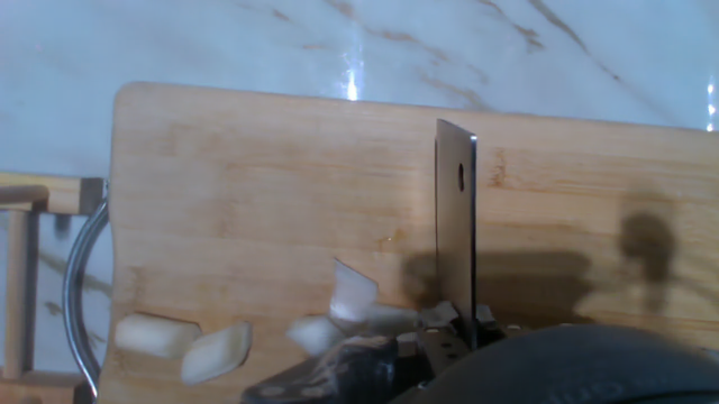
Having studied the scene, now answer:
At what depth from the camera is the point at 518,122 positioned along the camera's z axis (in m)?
0.263

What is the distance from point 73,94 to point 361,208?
176mm

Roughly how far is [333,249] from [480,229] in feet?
0.257

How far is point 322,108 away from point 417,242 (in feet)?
0.283

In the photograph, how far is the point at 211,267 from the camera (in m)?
0.272

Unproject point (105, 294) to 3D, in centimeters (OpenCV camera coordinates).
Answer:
(-14.9, 5.1, 29.1)

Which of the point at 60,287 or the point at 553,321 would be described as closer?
the point at 553,321

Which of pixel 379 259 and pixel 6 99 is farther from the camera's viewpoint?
pixel 6 99

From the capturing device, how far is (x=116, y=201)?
27.2 centimetres

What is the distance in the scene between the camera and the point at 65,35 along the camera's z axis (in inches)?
11.32

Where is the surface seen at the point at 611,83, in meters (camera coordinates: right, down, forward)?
(0.135, -0.067, 0.281)

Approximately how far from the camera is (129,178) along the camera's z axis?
27.1 cm

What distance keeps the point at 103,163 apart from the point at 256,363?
0.142 m

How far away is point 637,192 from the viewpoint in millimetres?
264

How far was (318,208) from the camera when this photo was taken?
0.883 feet

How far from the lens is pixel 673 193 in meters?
0.263

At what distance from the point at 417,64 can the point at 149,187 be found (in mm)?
160

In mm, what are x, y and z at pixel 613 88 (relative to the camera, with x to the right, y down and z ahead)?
(136, -65, 281)

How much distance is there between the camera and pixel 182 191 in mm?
271

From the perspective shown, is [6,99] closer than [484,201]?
No

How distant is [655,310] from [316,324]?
0.581 ft
